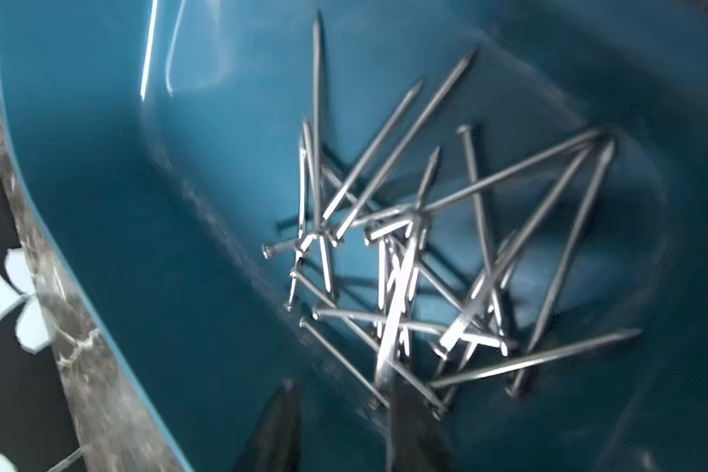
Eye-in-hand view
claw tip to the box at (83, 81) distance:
18 centimeters
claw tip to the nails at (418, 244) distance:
5 centimeters
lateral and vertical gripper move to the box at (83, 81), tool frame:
left: 13 centimeters, up: 5 centimeters
